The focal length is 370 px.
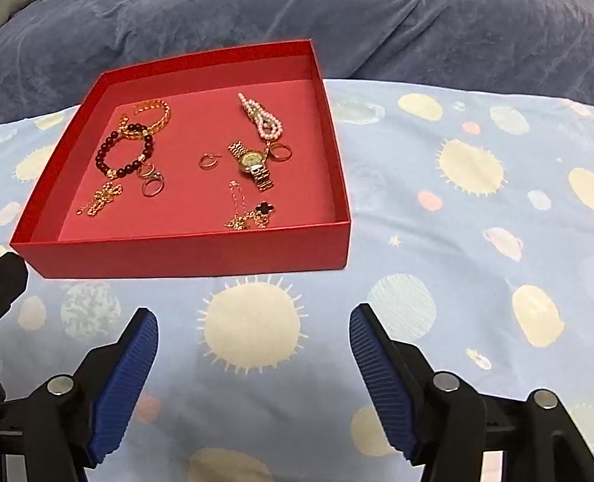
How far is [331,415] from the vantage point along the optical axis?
0.191 m

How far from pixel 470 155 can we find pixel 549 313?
6.21 inches

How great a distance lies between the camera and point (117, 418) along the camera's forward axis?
0.240ft

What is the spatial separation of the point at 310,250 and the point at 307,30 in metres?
0.633

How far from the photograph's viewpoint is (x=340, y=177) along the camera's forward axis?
225mm

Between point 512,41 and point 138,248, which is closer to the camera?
point 138,248

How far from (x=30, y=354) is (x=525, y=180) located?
430mm

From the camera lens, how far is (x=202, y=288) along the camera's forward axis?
240 mm

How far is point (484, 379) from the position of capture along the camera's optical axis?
19.5cm

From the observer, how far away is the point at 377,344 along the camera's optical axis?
0.328 feet

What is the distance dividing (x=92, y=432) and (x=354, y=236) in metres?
0.220

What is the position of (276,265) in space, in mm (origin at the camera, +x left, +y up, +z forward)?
(13, -16, 236)

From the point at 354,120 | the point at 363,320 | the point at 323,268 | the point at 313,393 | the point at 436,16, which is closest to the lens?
the point at 363,320

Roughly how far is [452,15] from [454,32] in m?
0.038

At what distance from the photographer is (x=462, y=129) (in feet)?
1.068

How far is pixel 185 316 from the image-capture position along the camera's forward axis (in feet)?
0.752

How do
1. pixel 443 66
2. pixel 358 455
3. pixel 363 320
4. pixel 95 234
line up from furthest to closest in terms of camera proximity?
pixel 443 66, pixel 95 234, pixel 358 455, pixel 363 320

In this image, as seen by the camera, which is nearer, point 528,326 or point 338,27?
point 528,326

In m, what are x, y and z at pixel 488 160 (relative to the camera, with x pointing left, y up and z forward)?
(-0.177, 0.069, 0.298)

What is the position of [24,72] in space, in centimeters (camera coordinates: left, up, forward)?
(71.8, 44.4, 69.9)

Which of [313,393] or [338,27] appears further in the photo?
[338,27]

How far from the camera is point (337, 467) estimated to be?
6.84 inches

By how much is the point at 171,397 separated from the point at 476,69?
845mm
